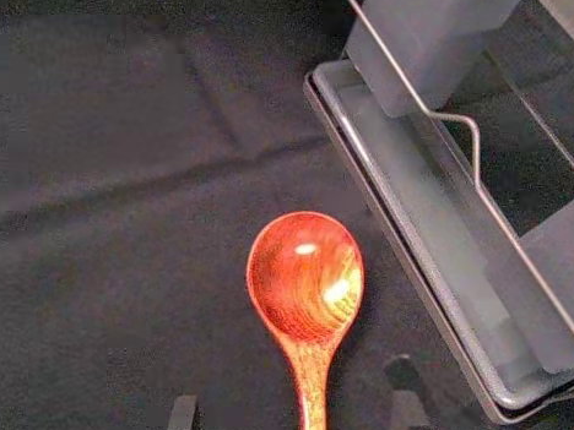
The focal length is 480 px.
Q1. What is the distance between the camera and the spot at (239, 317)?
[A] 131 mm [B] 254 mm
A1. B

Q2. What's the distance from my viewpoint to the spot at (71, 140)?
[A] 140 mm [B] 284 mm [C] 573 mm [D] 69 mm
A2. B

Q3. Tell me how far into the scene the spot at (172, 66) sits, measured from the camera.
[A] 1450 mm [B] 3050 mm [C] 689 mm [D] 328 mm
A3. D

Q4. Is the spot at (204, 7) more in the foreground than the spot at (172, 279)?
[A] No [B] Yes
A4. A

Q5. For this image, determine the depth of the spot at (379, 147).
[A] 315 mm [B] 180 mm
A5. A

